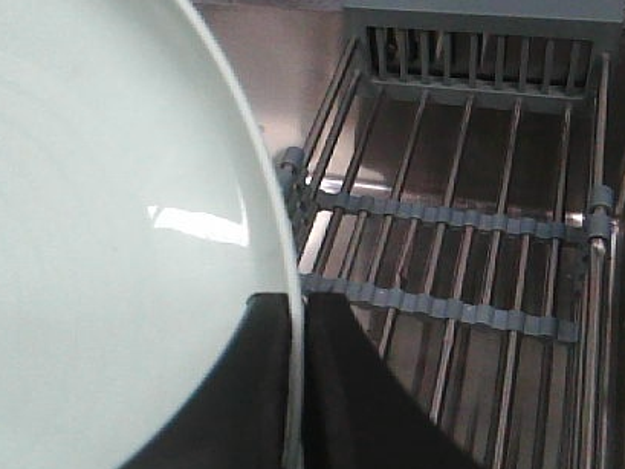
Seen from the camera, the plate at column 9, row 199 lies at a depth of seventeen centimetres.
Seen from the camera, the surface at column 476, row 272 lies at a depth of forty-seven centimetres.
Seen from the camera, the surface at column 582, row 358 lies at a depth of forty centimetres.
